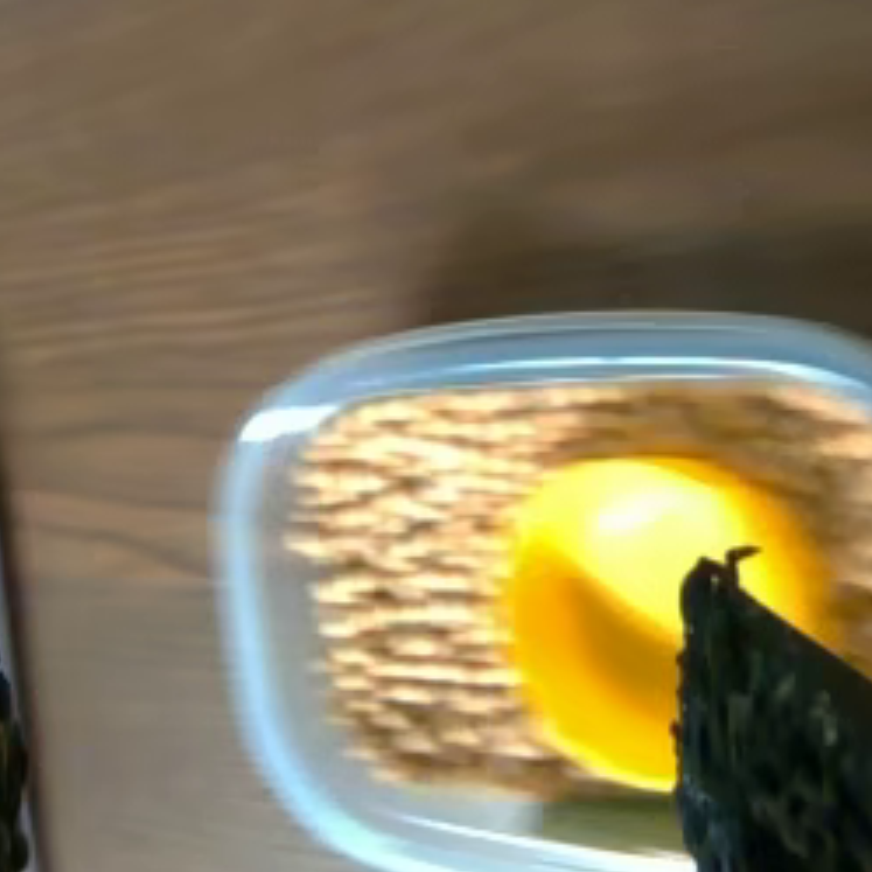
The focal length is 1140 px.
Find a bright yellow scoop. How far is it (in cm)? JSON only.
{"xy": [618, 523], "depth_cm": 24.1}
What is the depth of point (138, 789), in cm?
38.4
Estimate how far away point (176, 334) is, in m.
0.362
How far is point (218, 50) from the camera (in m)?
0.345
